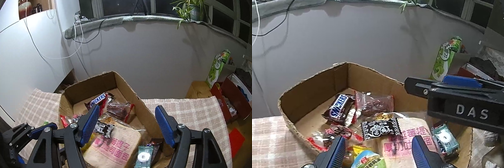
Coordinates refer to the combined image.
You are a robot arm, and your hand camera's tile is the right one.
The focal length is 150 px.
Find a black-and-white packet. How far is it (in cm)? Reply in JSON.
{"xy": [380, 129], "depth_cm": 19.0}
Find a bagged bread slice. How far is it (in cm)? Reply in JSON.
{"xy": [403, 157], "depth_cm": 17.3}
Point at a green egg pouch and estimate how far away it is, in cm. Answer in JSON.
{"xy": [367, 167], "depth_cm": 14.7}
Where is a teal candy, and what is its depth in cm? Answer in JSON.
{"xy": [445, 140], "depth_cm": 19.6}
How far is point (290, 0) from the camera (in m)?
0.38
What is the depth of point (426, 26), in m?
0.68
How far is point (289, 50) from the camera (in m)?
0.50
